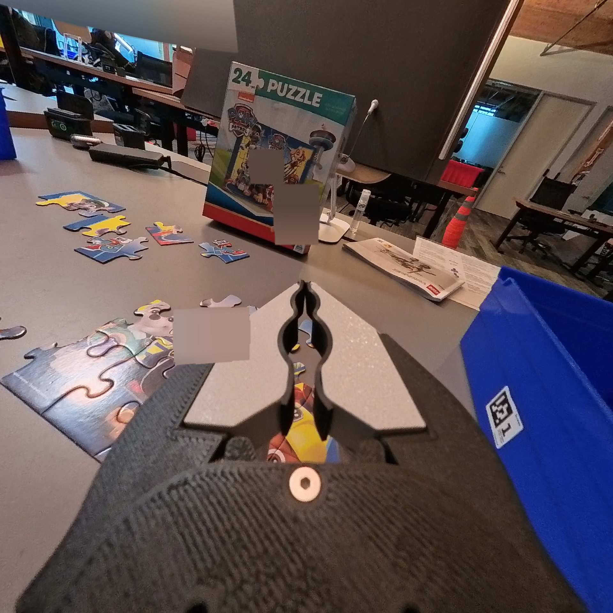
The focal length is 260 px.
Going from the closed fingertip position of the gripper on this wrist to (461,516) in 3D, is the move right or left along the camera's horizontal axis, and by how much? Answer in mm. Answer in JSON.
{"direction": "right", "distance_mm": 28}

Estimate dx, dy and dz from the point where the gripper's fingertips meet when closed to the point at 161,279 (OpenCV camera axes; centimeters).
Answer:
(-16.1, -1.6, 13.2)

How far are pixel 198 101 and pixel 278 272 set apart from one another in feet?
1.161

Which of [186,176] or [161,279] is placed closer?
[161,279]

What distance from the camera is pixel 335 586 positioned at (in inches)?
1.52

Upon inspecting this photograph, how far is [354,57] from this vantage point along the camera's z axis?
0.377 metres

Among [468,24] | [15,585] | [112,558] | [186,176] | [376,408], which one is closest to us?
[112,558]

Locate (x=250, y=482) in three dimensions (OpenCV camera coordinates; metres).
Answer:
(-0.011, 0.034, 0.050)

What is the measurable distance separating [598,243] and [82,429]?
4.994m

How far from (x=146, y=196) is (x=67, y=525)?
0.482 m

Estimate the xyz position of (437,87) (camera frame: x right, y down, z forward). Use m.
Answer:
(0.182, -0.303, 0.356)

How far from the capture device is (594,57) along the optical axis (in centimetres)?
434.3

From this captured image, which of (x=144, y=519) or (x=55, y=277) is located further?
(x=55, y=277)

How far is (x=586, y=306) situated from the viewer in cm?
26.2

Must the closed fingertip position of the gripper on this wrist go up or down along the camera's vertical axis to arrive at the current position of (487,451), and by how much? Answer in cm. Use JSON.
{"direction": "down", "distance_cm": 4.8}

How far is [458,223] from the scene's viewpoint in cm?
239.9

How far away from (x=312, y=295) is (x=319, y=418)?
0.193 ft

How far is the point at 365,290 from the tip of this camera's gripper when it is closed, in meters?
0.239

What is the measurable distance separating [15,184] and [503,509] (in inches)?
24.00

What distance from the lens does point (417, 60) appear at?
0.357m

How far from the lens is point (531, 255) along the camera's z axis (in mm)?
3826

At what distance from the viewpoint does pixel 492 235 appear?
14.045 ft

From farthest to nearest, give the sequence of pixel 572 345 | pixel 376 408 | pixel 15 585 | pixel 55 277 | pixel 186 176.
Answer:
pixel 186 176
pixel 572 345
pixel 55 277
pixel 15 585
pixel 376 408

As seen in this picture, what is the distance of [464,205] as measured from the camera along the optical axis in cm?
239.3

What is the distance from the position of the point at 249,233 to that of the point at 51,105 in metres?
0.867

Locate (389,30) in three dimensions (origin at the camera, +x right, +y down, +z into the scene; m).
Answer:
(0.116, -0.388, 0.361)

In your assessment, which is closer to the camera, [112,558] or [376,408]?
[112,558]
